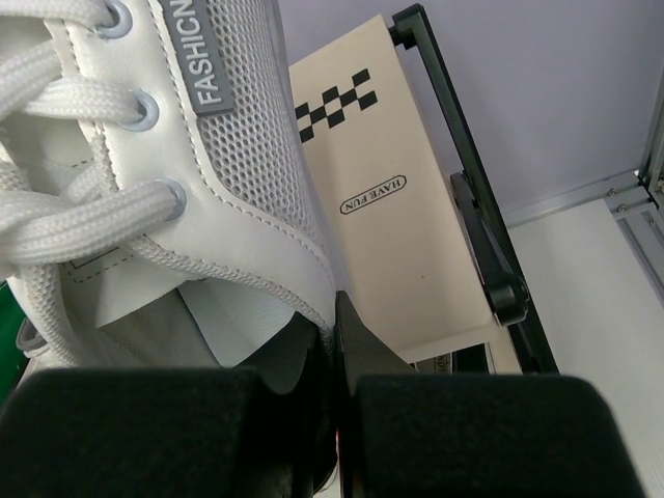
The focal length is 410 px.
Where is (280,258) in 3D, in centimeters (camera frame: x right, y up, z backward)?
(-1.3, -0.3, -10.0)

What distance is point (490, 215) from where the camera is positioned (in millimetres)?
306

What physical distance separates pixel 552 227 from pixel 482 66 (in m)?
0.293

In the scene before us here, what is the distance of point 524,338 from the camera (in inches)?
12.47

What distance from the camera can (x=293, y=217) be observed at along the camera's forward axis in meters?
0.106

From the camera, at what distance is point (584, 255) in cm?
56.8

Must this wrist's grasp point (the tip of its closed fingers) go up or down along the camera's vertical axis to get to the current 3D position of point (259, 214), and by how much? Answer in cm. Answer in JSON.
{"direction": "up", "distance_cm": 2.6}

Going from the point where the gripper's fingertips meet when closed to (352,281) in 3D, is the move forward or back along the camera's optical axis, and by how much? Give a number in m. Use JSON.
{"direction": "forward", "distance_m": 0.063}

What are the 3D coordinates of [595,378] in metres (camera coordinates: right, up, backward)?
(0.326, -0.162, -0.502)

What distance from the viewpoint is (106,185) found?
8.5cm

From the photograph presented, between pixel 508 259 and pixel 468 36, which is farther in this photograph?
pixel 468 36

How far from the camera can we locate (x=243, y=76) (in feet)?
0.327

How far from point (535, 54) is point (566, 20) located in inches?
1.51

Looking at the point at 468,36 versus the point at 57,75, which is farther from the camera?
the point at 468,36

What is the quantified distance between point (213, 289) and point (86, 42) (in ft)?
0.268

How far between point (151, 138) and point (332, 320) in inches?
2.48

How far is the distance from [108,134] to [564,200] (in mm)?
663

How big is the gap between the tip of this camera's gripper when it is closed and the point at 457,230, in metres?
0.082

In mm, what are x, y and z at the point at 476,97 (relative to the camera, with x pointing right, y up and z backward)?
(163, 173, -461)

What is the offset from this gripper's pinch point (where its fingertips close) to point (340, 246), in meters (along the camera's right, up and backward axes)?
(0.007, 0.019, -0.077)

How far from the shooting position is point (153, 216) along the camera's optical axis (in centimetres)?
8.4

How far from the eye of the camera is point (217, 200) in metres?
0.093

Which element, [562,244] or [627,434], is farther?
[562,244]

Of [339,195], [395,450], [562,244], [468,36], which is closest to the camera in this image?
[395,450]

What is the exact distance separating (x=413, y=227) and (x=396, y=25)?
0.170 metres

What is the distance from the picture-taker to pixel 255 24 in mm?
105

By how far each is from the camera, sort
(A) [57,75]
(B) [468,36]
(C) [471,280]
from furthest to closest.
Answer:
(B) [468,36]
(C) [471,280]
(A) [57,75]
